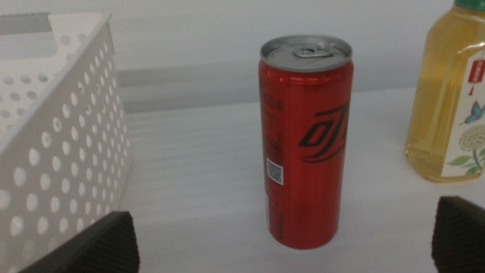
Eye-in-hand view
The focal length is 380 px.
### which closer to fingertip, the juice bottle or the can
I'd say the can.

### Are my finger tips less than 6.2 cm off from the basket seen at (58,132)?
No

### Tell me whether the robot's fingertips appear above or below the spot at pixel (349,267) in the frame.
In the frame, the robot's fingertips are above the spot at pixel (349,267).

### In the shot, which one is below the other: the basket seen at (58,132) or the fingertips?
In the shot, the fingertips are below the basket seen at (58,132).

